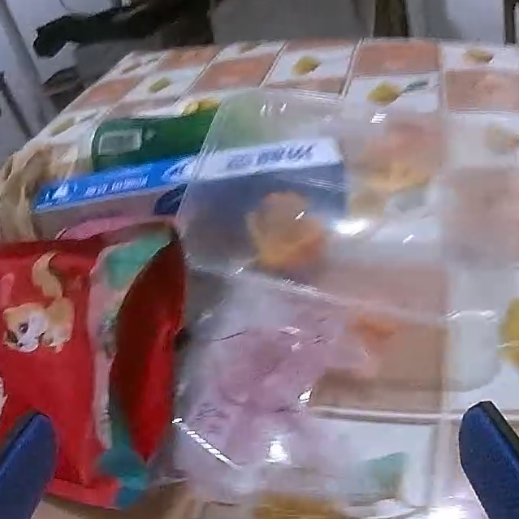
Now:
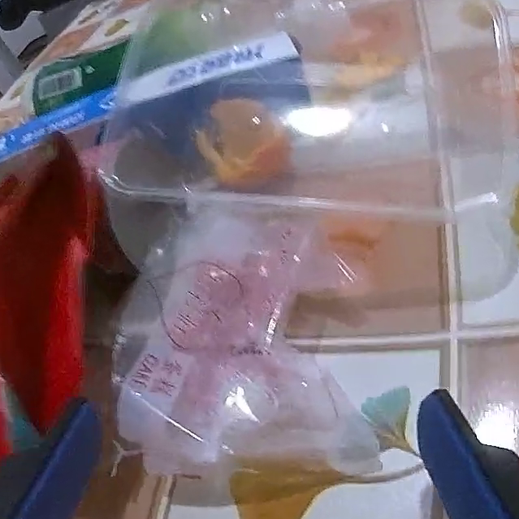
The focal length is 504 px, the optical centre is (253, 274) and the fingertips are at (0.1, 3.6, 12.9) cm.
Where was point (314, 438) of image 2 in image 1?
[329, 483]
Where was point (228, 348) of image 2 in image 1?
[267, 406]
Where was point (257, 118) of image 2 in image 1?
[302, 212]
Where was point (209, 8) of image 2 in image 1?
[268, 103]
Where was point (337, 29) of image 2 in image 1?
[375, 139]
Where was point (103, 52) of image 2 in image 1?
[161, 119]
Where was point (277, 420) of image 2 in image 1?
[301, 466]
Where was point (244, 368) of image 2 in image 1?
[278, 423]
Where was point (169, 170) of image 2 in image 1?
[222, 247]
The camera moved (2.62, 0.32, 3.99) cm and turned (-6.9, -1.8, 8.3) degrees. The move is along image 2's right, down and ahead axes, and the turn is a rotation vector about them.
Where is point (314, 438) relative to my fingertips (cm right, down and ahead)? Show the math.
In image 1: (329, 483)
Lens distortion: too large to triangulate
Estimated depth ≈ 14.4 cm
Right of the camera ≈ 1.8 cm
Down from the camera ≈ 4.9 cm
Offset = (right, down, depth) − fingertips = (1.8, 4.9, 14.4) − (0.1, 3.6, 12.9) = (1.7, 1.3, 1.5) cm
Between the fingers? maybe
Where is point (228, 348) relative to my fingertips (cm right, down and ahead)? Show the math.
In image 1: (267, 406)
Lens distortion: small
Without the rotation = (267, 406) rotated by (6.9, 1.8, -8.3) degrees = (297, 339)
Shift in x = 297 − 228 = 69 px
Pixels from centre = 297 − 253 = 44 px
Depth = (focal length × move right − pixels from centre × move ahead) / shift = (504 × 2.62 − 44 × 3.99) / 69 = (1320.48 − 175.56) / 69 = 1144.92 / 69 = 16.6 cm
Right of the camera = (x − centre x) × depth / focal length = (228 − 253) × 16.6 / 504 = -0.8 cm
Down from the camera = (y − centre y) × depth / focal length = (348 − 274) × 16.6 / 504 = 2.4 cm
Offset = (right, down, depth) − fingertips = (-0.8, 2.4, 16.6) − (0.1, 3.6, 12.9) = (-0.9, -1.2, 3.7) cm
Between the fingers? no
